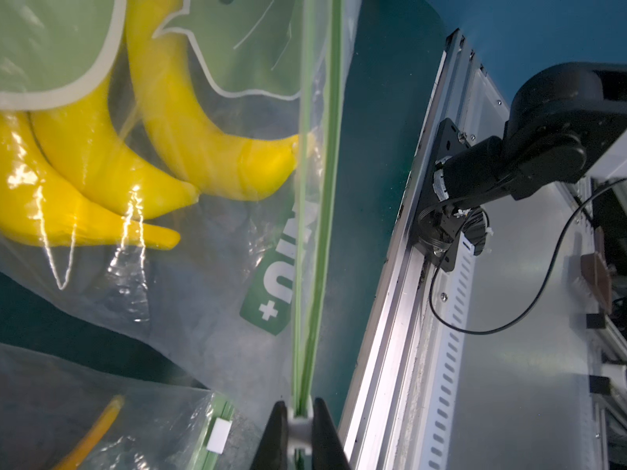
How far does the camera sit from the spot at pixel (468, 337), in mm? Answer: 316 millimetres from the camera.
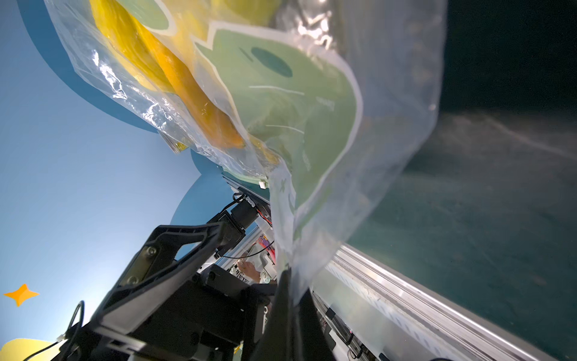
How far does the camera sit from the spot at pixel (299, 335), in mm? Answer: 62 millimetres from the camera.
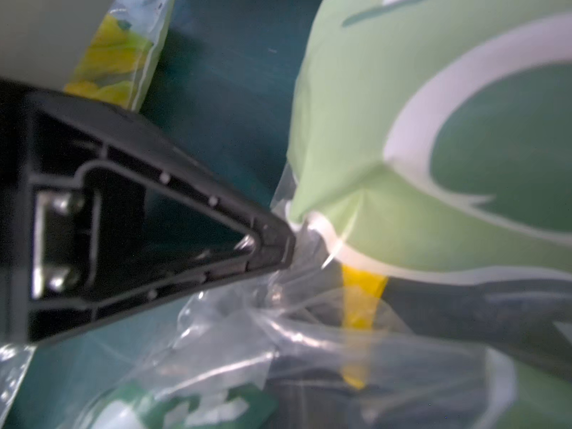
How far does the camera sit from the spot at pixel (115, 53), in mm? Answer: 141 millimetres from the camera.
